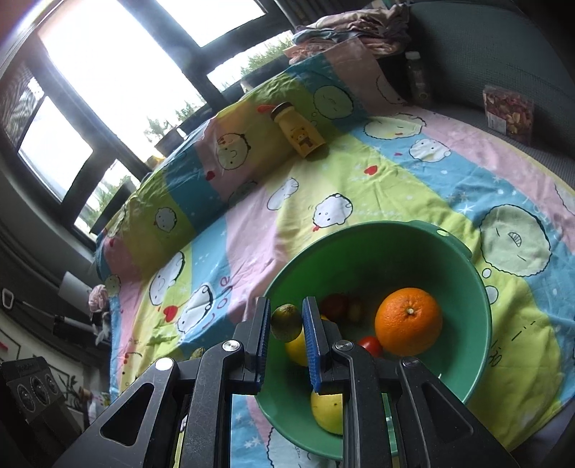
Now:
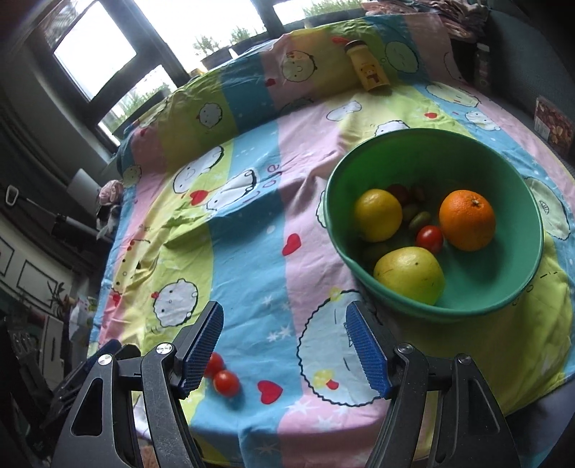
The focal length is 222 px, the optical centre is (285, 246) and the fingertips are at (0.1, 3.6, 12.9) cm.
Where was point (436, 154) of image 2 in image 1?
[368, 248]
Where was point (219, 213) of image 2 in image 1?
[186, 338]
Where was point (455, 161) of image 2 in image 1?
[389, 247]
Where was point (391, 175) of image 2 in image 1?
[327, 282]
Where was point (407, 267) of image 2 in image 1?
[328, 408]
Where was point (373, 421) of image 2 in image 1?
out of view
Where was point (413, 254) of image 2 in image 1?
[331, 397]
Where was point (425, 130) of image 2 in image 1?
[348, 230]
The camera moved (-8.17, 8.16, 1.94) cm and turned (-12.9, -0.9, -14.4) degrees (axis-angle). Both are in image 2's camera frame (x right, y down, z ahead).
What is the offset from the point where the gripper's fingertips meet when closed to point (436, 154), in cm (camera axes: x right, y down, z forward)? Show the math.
Match in image 1: (368, 248)
Lens distortion: too large to triangulate
Estimated depth: about 19.7 cm
Right of the camera: about 17.4 cm
Down from the camera: about -10.6 cm
Offset = (right, down, depth) - fingertips = (17.4, -10.6, 19.7) - (0.1, 3.6, 12.9) = (17.3, -14.2, 6.8) cm
Would the fingertips close on that exact spot? no
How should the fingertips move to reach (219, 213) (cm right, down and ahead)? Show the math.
Match in image 1: (186, 338)
Lens distortion: too large to triangulate
Estimated depth: about 32.2 cm
Right of the camera: about -10.1 cm
Down from the camera: about -4.9 cm
Offset = (right, down, depth) - fingertips = (-10.1, -4.9, 32.2) - (0.1, 3.6, 12.9) = (-10.2, -8.5, 19.3) cm
Would the fingertips close on that exact spot? no
